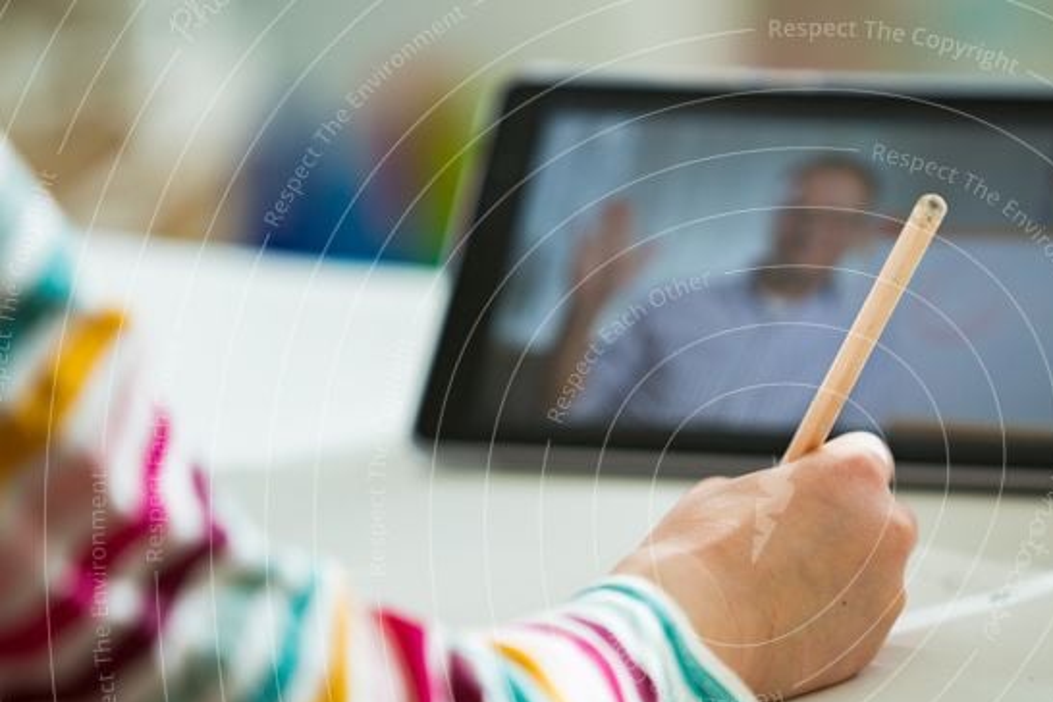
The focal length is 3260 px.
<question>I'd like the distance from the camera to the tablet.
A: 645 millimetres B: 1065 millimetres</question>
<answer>B</answer>
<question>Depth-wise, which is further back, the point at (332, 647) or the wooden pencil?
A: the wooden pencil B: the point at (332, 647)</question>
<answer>A</answer>
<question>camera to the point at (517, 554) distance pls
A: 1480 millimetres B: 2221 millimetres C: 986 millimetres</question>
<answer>C</answer>
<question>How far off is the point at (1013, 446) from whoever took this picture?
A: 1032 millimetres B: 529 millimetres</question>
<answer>A</answer>
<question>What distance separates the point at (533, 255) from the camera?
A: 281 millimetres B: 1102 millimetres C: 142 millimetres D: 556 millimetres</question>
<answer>B</answer>
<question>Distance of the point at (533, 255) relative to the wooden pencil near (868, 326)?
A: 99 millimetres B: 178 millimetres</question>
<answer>B</answer>
